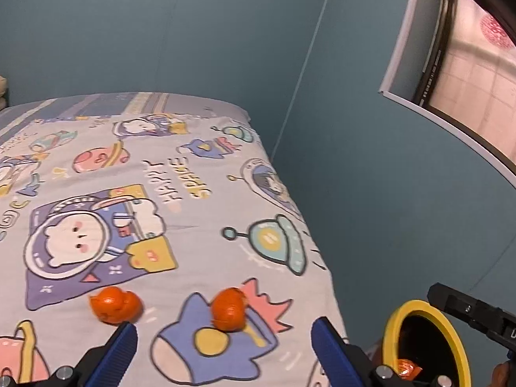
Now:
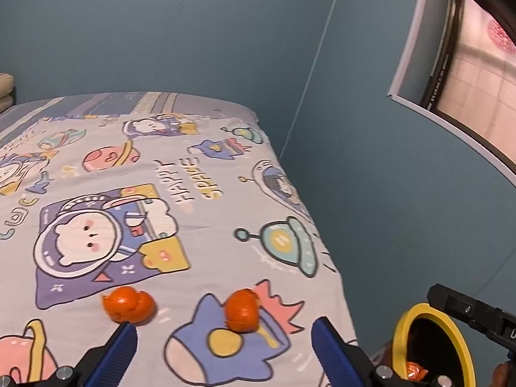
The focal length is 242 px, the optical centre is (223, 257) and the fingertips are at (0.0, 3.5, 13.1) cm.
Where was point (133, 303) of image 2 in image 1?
[119, 303]
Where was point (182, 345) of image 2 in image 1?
[168, 344]
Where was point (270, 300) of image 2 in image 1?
[257, 298]
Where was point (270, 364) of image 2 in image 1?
[257, 363]
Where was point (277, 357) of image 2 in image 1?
[264, 356]
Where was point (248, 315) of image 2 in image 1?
[234, 314]
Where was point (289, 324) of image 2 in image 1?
[277, 323]
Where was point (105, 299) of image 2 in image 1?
[92, 300]
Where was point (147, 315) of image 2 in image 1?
[134, 315]
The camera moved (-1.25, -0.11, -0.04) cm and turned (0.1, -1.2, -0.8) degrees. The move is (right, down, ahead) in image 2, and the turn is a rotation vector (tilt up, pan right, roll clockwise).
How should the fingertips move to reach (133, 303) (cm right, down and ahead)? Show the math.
Same point in image 1: (119, 303)
Lens distortion: small
Without the rotation = (119, 303) rotated by (-0.1, 1.2, 0.8) degrees = (124, 302)
Shift in x = 124 − 133 = -9 px, too small to triangulate
Depth ≈ 27.6 cm
Right of the camera ≈ -10.9 cm
Down from the camera ≈ 5.6 cm
From the fingertips = (right, down, depth) − fingertips = (-10.9, 5.6, 27.6) − (0.0, 3.5, 13.1) = (-10.9, 2.1, 14.5) cm
Between the fingers? no
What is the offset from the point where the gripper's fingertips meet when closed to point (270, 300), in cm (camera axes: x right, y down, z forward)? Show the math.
Same point in image 1: (257, 298)
Lens distortion: small
Without the rotation = (257, 298) rotated by (-0.1, 1.2, 0.8) degrees = (262, 299)
Shift in x = 262 − 270 = -8 px, too small to triangulate
Depth ≈ 35.6 cm
Right of the camera = (x − centre x) × depth / focal length = (270 − 223) × 35.6 / 242 = 6.9 cm
Down from the camera = (y − centre y) × depth / focal length = (300 − 257) × 35.6 / 242 = 6.3 cm
From the fingertips = (right, down, depth) − fingertips = (6.9, 6.3, 35.6) − (0.0, 3.5, 13.1) = (6.9, 2.8, 22.5) cm
Between the fingers? no
